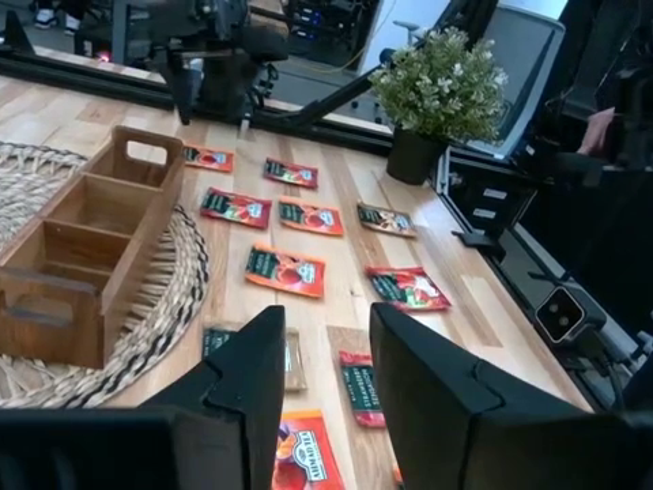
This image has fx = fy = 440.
How far is the orange tea sachet at <283, 271> displaced sideways from the gripper fingers?
0.7 inches to the left
how far forward must the claw go to be level with the red strawberry sachet at <244, 210>
A: 22.1 inches
B: 15.1 inches
C: 10.3 inches
B: 15.1 inches
Is the red strawberry sachet at <244, 210> on the gripper's right or left side?
A: left
B: right
A: left
